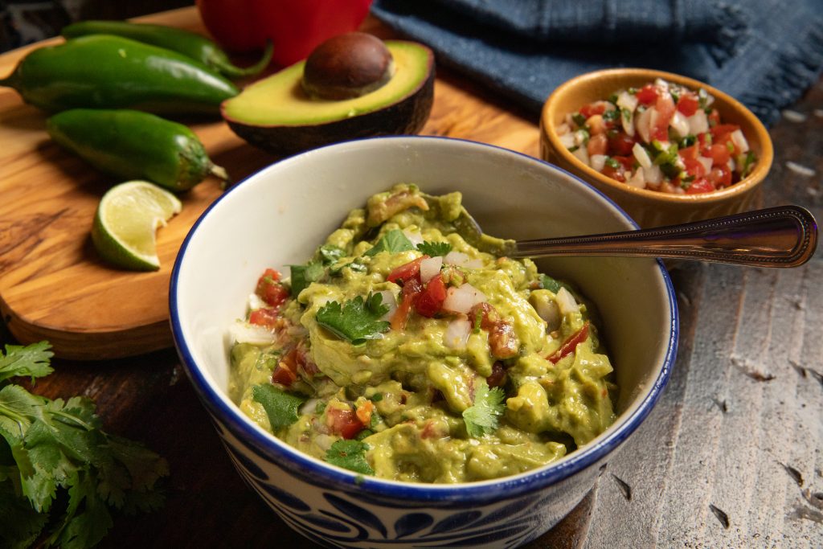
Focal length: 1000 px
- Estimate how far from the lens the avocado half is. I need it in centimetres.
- That's 41.3 cm.
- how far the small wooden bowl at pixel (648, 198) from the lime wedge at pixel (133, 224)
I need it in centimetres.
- Approximately 19.6 cm.
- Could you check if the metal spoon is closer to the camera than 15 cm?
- no
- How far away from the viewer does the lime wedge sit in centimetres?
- About 38.9 cm from the camera.
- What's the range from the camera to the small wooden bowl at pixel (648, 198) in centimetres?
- About 36.5 cm from the camera.
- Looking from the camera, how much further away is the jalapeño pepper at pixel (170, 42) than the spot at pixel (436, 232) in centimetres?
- Something like 13.8 cm.
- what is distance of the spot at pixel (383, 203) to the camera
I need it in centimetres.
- The depth is 35.0 cm.
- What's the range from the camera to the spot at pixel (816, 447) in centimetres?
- That's 33.9 cm.
